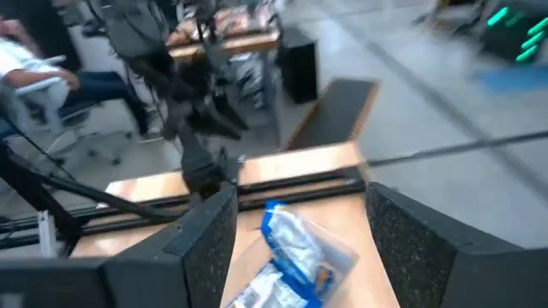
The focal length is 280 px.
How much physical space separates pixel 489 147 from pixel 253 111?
5.501 feet

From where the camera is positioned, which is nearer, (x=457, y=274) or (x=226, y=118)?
(x=457, y=274)

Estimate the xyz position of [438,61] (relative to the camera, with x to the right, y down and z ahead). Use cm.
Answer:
(156.8, -87.8, 260.7)

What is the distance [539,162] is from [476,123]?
17.06 inches

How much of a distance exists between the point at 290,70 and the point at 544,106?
179.2 centimetres

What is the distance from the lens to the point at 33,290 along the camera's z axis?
0.035m

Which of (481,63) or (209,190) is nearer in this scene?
(209,190)

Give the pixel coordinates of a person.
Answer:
(35, 73)

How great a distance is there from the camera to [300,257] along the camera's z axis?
417mm

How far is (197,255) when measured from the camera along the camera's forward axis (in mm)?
64

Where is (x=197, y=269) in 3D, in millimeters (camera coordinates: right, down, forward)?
(-18, 27, 65)

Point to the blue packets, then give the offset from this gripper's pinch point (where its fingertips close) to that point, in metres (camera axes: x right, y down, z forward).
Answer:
(294, 251), offset (0.022, 0.131, 0.311)

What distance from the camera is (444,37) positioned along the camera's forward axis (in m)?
2.963

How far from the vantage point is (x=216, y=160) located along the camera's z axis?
0.588 meters

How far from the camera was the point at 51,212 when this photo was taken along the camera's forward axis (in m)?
0.632

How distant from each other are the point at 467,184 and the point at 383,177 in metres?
0.441

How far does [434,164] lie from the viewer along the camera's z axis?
1.682 meters

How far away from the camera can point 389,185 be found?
163.5 cm

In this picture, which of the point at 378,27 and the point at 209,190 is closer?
the point at 209,190
